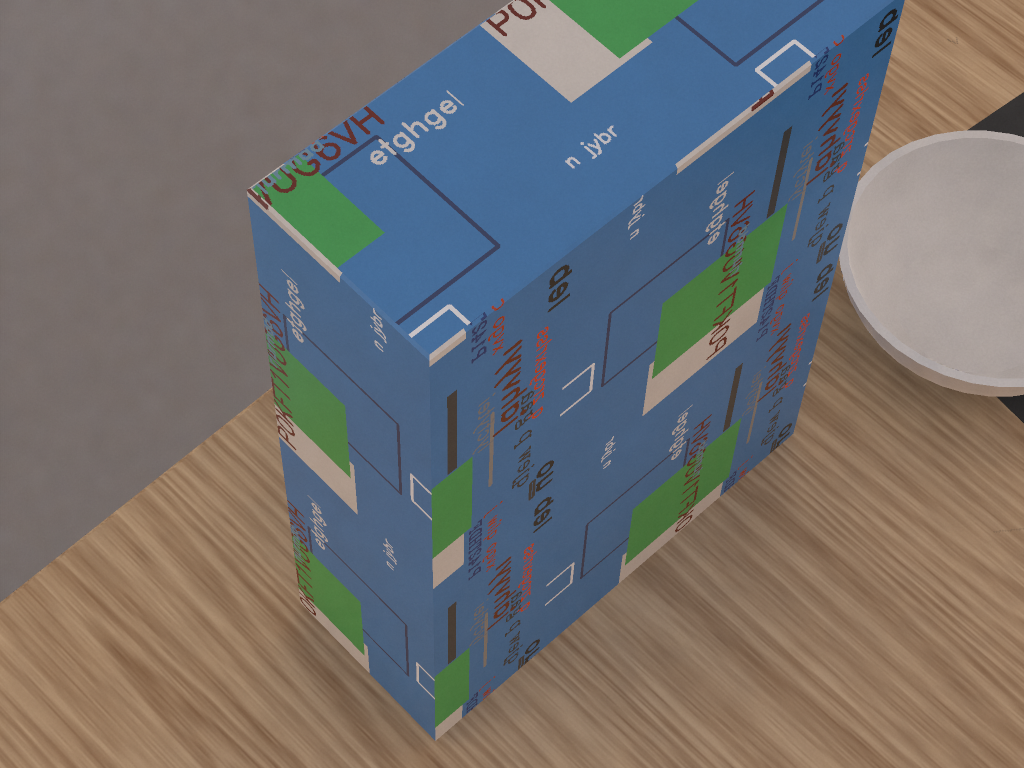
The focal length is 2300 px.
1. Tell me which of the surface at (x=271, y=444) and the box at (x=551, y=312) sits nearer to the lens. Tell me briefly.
The box at (x=551, y=312), I think.
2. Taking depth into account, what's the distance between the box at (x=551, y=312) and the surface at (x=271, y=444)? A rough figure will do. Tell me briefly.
Around 0.22 m.
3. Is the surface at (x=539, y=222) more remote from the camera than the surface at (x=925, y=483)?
No.
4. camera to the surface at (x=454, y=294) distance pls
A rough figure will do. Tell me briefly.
0.50 m or so.
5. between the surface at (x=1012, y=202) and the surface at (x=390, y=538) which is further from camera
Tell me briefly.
The farther one is the surface at (x=1012, y=202).
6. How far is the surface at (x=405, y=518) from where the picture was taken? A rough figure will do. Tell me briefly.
Close to 0.57 m.
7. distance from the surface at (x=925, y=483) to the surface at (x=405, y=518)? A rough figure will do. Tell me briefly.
roughly 0.22 m
